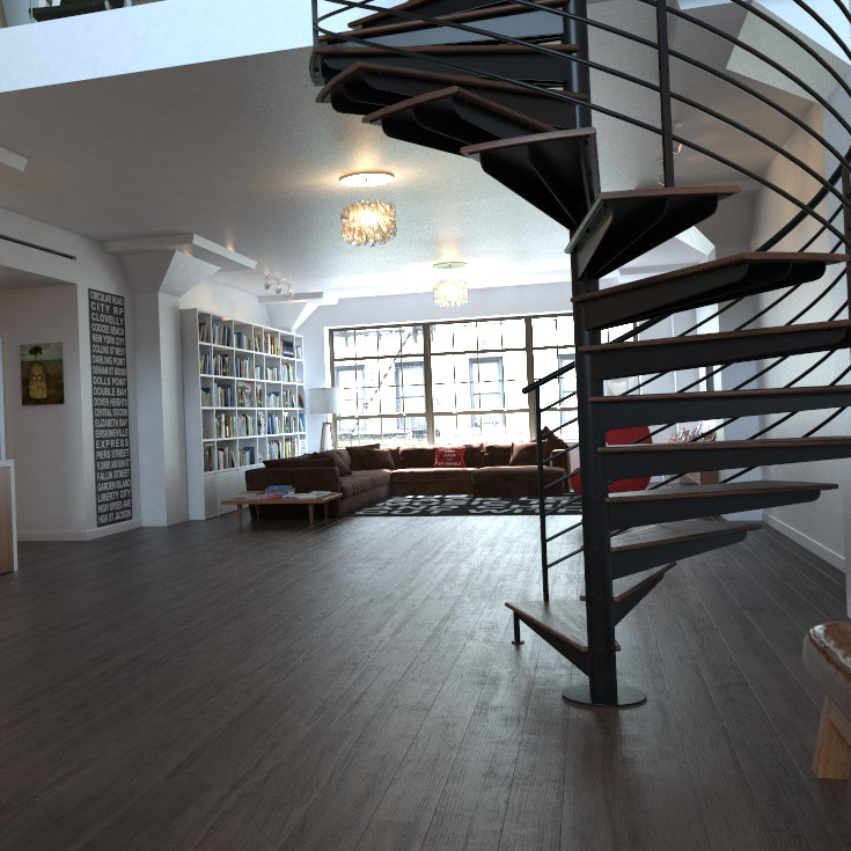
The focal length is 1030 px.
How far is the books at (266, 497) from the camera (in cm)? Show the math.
Opposite edges: (244, 496), (282, 496)
Physical size ~ 40.4 cm
Size in the image = 282 - 244 = 38 px
Depth = focal length * physical size / size in the image = 1030 * 40.4 / 38 = 1095.1 cm
